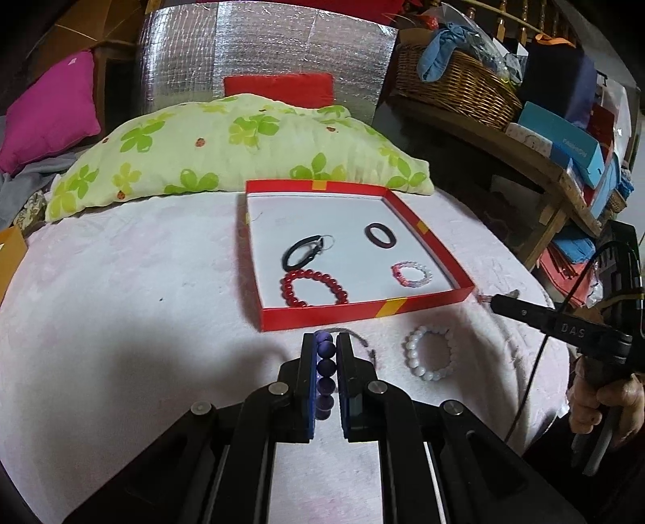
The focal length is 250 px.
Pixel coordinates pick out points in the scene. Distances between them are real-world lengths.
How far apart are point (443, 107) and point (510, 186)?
0.39m

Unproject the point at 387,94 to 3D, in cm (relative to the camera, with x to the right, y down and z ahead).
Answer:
(28.6, -80.1, 84.0)

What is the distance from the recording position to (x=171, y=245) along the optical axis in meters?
0.28

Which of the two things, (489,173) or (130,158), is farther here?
(489,173)

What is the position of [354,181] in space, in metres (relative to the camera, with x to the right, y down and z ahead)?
(0.065, -0.197, 0.480)

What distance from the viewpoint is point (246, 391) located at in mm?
174

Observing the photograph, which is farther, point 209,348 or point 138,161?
point 138,161

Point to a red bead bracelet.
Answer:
(312,288)

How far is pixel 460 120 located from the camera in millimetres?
540

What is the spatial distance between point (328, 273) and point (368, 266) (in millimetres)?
56

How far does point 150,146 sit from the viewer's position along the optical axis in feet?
1.04

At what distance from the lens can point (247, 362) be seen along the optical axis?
19.2 centimetres

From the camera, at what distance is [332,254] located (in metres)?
0.30

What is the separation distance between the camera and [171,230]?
297mm

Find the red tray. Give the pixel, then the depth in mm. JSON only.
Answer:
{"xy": [363, 310], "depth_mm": 228}

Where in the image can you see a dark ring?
(380,236)

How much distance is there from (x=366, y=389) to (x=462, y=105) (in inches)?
32.71

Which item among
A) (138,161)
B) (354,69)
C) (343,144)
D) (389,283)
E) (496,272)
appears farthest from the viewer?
(354,69)

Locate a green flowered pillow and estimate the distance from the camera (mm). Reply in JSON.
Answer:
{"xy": [226, 148], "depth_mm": 369}

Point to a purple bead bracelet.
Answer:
[324,364]

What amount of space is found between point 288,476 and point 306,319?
133 millimetres

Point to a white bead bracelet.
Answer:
(428, 358)

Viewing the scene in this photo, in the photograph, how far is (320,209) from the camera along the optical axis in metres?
0.38
